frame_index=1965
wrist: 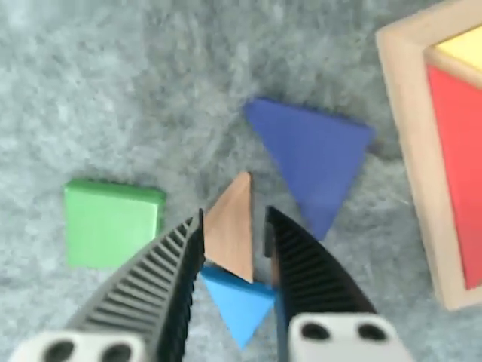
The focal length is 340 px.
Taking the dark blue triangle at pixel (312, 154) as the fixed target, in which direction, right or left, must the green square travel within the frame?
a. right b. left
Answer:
a. right
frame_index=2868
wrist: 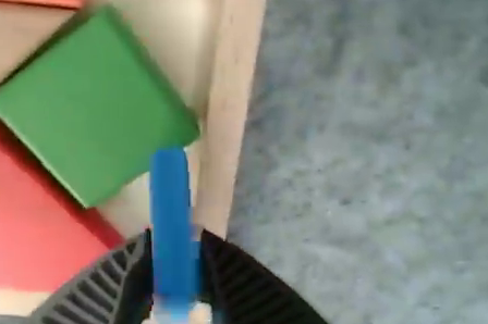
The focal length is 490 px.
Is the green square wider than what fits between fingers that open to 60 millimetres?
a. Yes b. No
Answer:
b. No
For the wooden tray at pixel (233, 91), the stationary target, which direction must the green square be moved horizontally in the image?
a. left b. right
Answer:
b. right
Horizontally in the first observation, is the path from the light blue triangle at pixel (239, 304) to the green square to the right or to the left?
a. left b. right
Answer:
a. left
